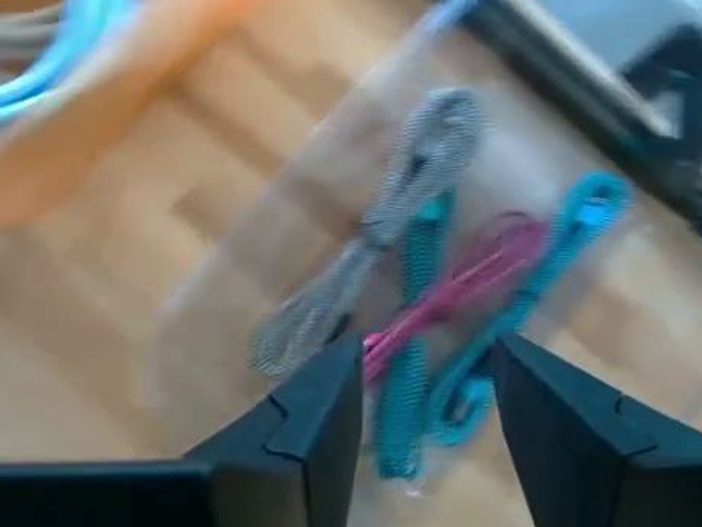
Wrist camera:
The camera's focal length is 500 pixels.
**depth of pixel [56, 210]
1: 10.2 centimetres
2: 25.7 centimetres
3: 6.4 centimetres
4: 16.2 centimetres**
2

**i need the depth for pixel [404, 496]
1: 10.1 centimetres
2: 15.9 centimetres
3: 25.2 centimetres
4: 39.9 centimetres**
3

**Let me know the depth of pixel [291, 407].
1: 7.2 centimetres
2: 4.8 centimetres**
1

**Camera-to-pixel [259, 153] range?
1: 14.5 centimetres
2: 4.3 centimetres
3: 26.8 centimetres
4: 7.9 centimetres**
3

